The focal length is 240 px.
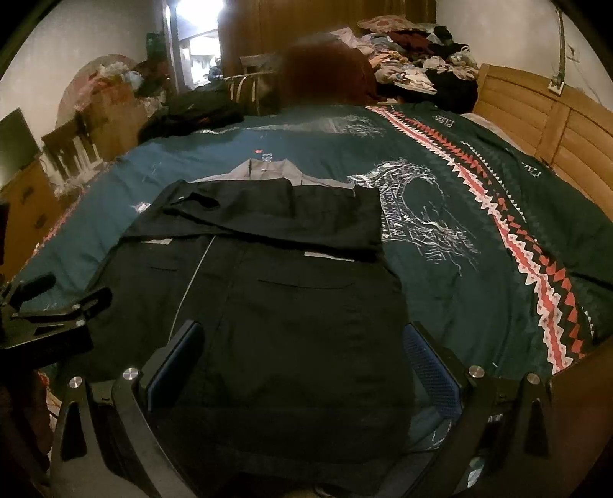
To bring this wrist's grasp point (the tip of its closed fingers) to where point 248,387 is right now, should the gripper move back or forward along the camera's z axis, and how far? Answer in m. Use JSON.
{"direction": "forward", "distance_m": 0.079}

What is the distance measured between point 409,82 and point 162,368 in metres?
1.584

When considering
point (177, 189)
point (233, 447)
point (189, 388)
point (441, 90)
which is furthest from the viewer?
point (441, 90)

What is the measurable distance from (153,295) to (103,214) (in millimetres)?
370

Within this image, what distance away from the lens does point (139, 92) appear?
1.224 m

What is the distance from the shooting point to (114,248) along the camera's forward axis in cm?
33.8

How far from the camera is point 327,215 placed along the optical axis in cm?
39.1

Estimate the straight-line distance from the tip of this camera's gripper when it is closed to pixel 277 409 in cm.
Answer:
13.2

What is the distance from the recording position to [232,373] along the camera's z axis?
8.55 inches

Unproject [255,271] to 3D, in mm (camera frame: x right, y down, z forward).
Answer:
(-65, 19, 310)

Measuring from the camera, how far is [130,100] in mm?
1110

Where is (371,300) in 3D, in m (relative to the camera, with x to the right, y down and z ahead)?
(0.083, 0.054, 0.281)

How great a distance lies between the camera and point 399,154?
0.561 meters

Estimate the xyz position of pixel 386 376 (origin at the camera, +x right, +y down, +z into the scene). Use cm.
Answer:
(8.5, 12.5, 21.4)

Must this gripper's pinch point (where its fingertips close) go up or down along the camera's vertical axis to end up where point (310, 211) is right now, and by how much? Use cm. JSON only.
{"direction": "up", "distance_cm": 11.3}

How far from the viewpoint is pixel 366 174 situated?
0.509 m

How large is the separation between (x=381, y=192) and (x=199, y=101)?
2.984 ft

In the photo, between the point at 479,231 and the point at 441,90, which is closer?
the point at 479,231

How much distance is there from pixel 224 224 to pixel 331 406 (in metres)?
0.310

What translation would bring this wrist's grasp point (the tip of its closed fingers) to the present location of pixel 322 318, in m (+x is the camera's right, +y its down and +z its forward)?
(0.020, 0.034, 0.138)

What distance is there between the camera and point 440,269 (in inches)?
12.24

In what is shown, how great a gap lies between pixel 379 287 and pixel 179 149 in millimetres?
796

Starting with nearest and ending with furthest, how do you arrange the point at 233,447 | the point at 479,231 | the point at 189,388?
the point at 233,447, the point at 189,388, the point at 479,231

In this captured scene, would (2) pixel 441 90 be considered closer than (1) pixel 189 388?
No

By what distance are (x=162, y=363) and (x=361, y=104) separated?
147.8 cm

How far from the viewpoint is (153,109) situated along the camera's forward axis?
139.3 centimetres

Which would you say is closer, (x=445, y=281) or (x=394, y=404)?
(x=394, y=404)
